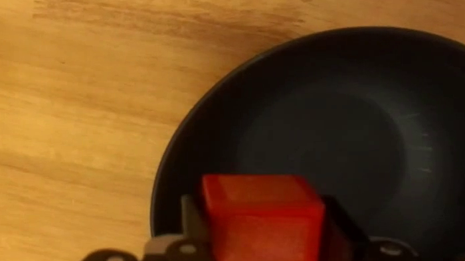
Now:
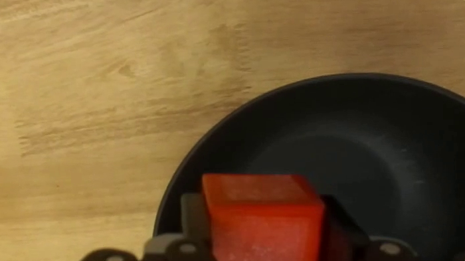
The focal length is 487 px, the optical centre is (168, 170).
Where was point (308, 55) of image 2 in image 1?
[374, 7]
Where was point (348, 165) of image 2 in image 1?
[367, 132]
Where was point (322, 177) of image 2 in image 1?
[338, 137]
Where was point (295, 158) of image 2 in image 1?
[319, 110]
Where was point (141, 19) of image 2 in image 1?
out of view
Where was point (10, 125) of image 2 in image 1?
out of view
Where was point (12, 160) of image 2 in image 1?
[20, 17]
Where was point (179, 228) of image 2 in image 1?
on the gripper
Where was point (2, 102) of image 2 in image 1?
out of view
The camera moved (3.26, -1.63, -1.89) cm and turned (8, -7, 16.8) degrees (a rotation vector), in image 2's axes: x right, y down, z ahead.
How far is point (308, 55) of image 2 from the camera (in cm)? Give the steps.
In image 1: (374, 7)
Lens distortion: small
Without the rotation = (374, 7) rotated by (-8, 7, -16.8) degrees = (388, 11)
Disparity in x = 388 - 308 = 80 px
Pixels from centre = 388 - 168 = 220 px
Depth = (focal length * move right - pixels from centre * move ahead) / disparity = (487 * 3.26 - 220 * (-1.89)) / 80 = (1587.62 - (-415.8)) / 80 = 2003.42 / 80 = 25.0 cm
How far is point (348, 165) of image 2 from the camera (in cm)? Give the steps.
In image 1: (367, 132)
Lens distortion: small
Without the rotation = (367, 132) rotated by (-8, 7, -16.8) degrees = (426, 131)
Disparity in x = 426 - 348 = 78 px
Pixels from centre = 426 - 168 = 258 px
Depth = (focal length * move right - pixels from centre * move ahead) / disparity = (487 * 3.26 - 258 * (-1.89)) / 78 = (1587.62 - (-487.62)) / 78 = 2075.24 / 78 = 26.6 cm
